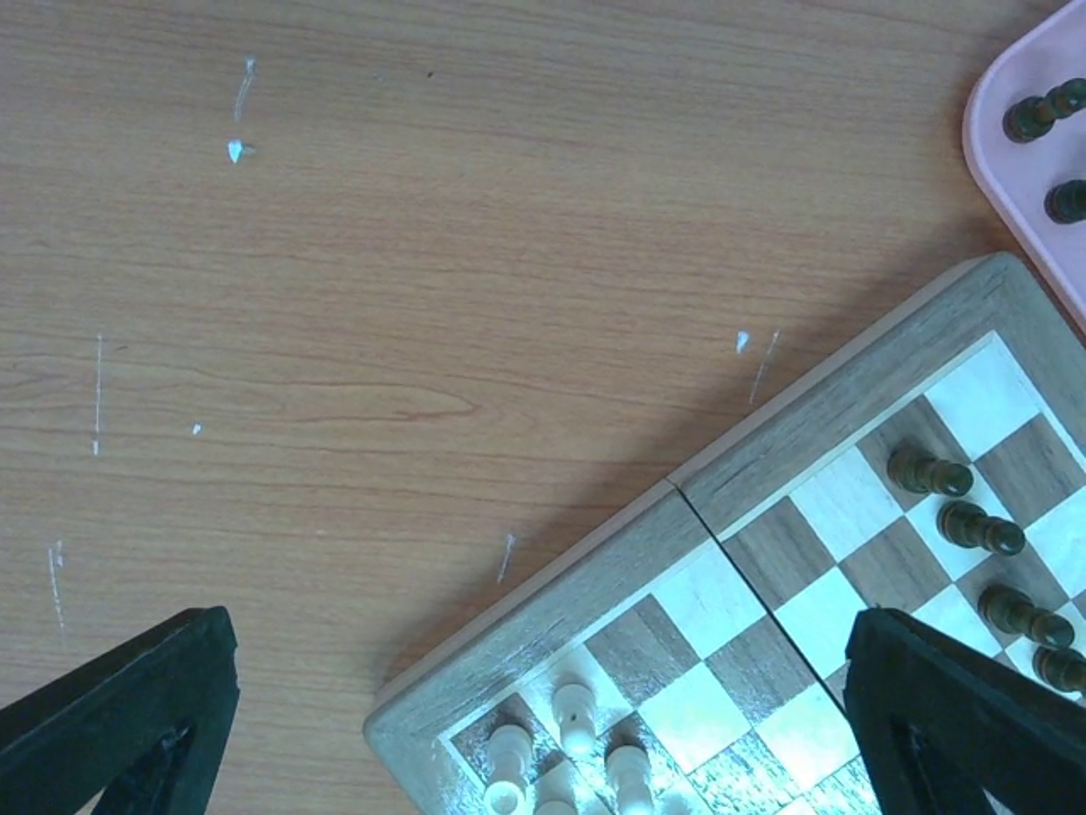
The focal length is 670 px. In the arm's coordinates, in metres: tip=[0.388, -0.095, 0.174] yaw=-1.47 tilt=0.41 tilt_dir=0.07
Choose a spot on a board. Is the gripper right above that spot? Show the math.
Board: at (703, 612)
Where the gripper would land: (536, 492)
Error right in the picture ≈ 0.058 m
Error up in the picture ≈ -0.039 m
Picture right, in the arm's axes = (cos(yaw), sin(yaw)) = (cos(-1.47), sin(-1.47)) = (0.101, -0.995)
Picture up, in the arm's axes = (-sin(yaw), cos(yaw)) = (0.995, 0.101)
Move = error right × picture right + error up × picture up = 0.058 × (0.101, -0.995) + (-0.039) × (0.995, 0.101) = (-0.033, -0.062) m
Target = tip + move = (0.388, -0.095) + (-0.033, -0.062) = (0.355, -0.157) m
Distance to move = √((-0.033)² + (-0.062)²) = 0.070 m
Lined up (within 0.02 m)? 0.070 ≥ 0.02, so no
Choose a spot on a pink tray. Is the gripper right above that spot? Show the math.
Pink tray: at (1015, 174)
Where the gripper would land: (536, 492)
Error right in the picture ≈ 0.181 m
Error up in the picture ≈ 0.120 m
Picture right, in the arm's axes = (cos(yaw), sin(yaw)) = (cos(-1.47), sin(-1.47)) = (0.101, -0.995)
Picture up, in the arm's axes = (-sin(yaw), cos(yaw)) = (0.995, 0.101)
Move = error right × picture right + error up × picture up = 0.181 × (0.101, -0.995) + 0.120 × (0.995, 0.101) = (0.138, -0.168) m
Target = tip + move = (0.388, -0.095) + (0.138, -0.168) = (0.526, -0.263) m
Distance to move = √(0.138² + (-0.168)²) = 0.217 m
Lined up (within 0.02 m)? 0.217 ≥ 0.02, so no
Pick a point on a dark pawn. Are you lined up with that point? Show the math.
Dark pawn: at (962, 522)
Where the gripper would land: (536, 492)
Error right in the picture ≈ 0.142 m
Error up in the picture ≈ -0.006 m
Picture right, in the arm's axes = (cos(yaw), sin(yaw)) = (cos(-1.47), sin(-1.47)) = (0.101, -0.995)
Picture up, in the arm's axes = (-sin(yaw), cos(yaw)) = (0.995, 0.101)
Move = error right × picture right + error up × picture up = 0.142 × (0.101, -0.995) + (-0.006) × (0.995, 0.101) = (0.008, -0.142) m
Target = tip + move = (0.388, -0.095) + (0.008, -0.142) = (0.396, -0.237) m
Distance to move = √(0.008² + (-0.142)²) = 0.142 m
Lined up (within 0.02 m)? 0.142 ≥ 0.02, so no
